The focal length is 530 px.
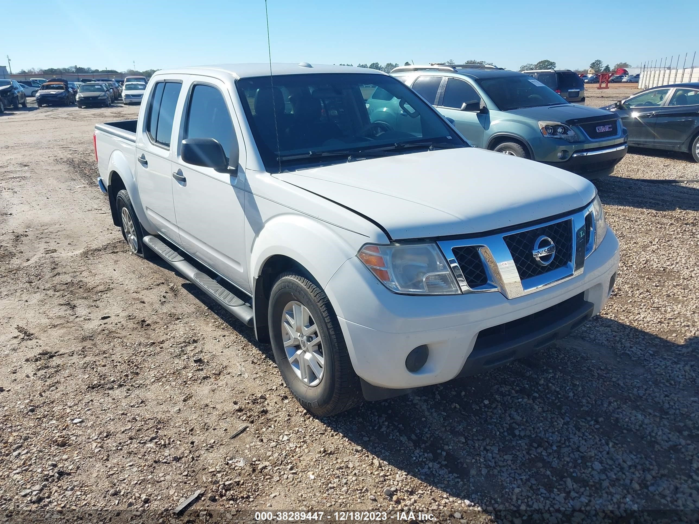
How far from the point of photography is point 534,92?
900cm

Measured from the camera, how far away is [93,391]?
3.59 m

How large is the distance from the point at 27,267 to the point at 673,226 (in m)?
7.68

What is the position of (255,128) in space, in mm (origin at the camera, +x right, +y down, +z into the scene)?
(-618, -878, 3496)

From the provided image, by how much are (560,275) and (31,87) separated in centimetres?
5485

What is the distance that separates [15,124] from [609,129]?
959 inches

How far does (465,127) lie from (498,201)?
20.6ft

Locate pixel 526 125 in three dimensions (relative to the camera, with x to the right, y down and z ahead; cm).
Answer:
(263, -202, 791)

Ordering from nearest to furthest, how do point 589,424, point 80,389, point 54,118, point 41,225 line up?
1. point 589,424
2. point 80,389
3. point 41,225
4. point 54,118

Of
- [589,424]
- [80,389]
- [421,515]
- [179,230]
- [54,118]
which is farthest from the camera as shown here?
[54,118]

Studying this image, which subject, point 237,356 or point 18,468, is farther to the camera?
point 237,356

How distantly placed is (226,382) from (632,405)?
2583 millimetres

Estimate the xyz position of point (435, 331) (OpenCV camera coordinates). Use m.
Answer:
(0.41, 0.33, 2.52)

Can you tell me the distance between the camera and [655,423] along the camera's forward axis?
3033 mm

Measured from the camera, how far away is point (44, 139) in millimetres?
17828

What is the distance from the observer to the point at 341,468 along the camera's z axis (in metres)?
2.81

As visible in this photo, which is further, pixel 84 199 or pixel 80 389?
pixel 84 199

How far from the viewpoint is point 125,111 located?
28.0 metres

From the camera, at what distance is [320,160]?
3.51m

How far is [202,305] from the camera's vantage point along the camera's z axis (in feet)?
16.1

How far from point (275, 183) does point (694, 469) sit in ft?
8.81

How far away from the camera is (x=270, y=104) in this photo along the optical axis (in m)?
3.69
